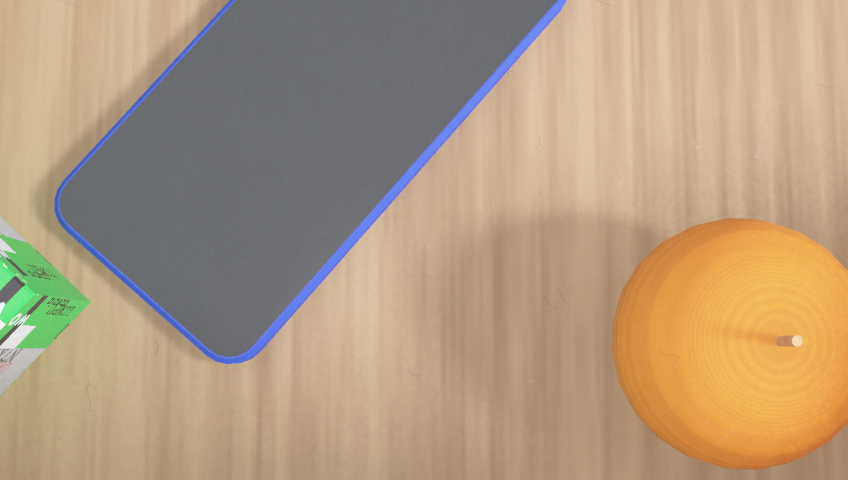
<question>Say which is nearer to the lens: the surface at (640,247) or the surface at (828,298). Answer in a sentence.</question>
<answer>Pretty sure it's the surface at (828,298).</answer>
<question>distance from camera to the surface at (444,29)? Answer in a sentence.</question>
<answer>The camera is 29.1 cm from the surface at (444,29).</answer>
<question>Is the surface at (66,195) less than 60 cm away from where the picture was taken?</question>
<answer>yes</answer>
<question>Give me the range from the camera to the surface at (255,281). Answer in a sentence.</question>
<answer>The surface at (255,281) sits about 28.2 cm away.</answer>
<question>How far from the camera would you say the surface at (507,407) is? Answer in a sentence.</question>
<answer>The surface at (507,407) sits about 28.7 cm away.</answer>
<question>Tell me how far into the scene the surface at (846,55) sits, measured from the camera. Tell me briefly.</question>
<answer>Close to 30.0 cm.</answer>
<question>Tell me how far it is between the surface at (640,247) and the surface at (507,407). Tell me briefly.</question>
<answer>6.2 cm or so.</answer>
